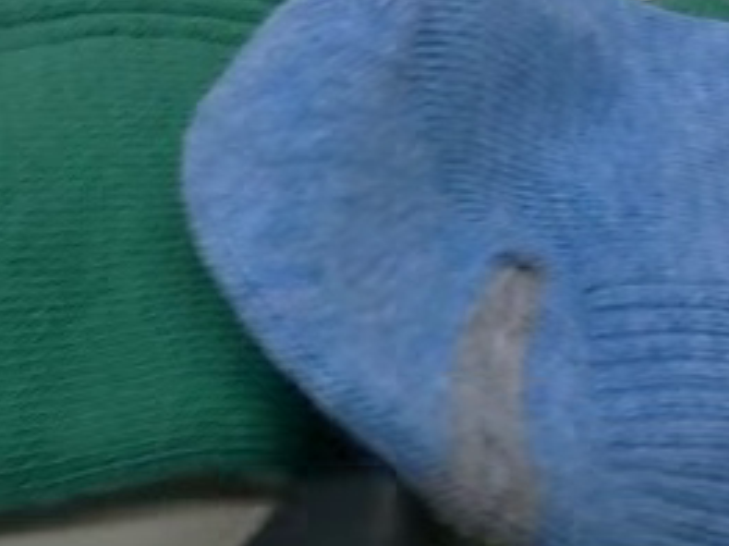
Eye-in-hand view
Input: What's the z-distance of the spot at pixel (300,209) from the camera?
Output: Around 3.5 inches.
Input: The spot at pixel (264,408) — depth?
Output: Around 3.5 inches.
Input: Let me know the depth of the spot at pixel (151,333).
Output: Around 3.7 inches.
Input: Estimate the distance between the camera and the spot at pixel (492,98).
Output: Around 4.2 inches.
